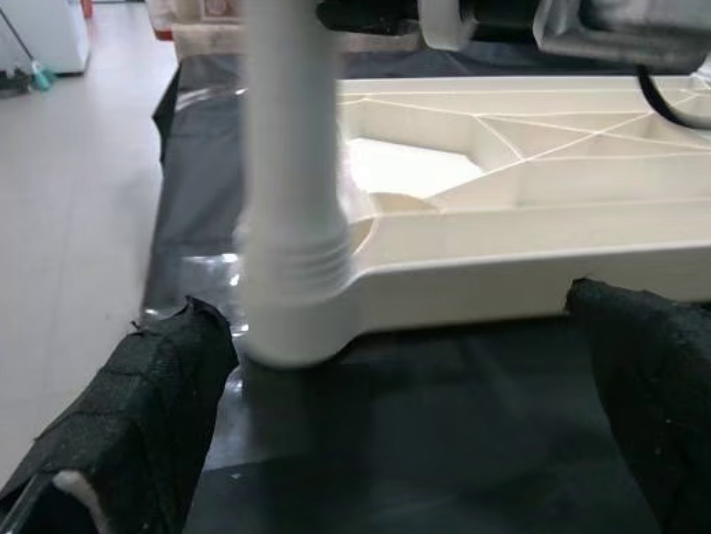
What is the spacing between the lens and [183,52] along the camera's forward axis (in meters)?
0.970

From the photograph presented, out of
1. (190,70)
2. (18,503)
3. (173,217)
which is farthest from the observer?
(190,70)

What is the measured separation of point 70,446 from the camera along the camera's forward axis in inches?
2.48

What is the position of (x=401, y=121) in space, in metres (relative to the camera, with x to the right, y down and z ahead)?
(0.035, -0.113, 0.436)

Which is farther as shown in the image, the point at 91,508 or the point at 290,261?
the point at 290,261

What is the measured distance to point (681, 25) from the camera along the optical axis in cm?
13.6

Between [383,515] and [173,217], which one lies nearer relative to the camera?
[383,515]

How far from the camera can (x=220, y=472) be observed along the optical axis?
0.667 feet

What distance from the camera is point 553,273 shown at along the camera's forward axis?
24.6 cm

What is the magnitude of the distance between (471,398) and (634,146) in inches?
9.41

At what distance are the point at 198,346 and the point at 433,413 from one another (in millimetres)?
155

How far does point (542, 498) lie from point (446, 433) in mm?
41

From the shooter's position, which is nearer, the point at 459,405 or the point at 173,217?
the point at 459,405

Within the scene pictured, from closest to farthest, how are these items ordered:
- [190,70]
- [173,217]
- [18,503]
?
[18,503], [173,217], [190,70]

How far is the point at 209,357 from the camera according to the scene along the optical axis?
0.298 ft

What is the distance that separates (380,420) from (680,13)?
0.167 m

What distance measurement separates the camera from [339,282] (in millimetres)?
226

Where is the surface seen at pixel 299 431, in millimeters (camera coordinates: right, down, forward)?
(-22, 63, 220)

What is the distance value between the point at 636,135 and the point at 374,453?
1.091ft

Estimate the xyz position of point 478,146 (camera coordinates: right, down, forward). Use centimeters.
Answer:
(9.0, -8.9, 41.1)

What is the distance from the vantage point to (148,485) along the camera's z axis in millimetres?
71

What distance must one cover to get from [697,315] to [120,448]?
76 mm

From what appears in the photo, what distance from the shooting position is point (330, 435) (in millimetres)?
218
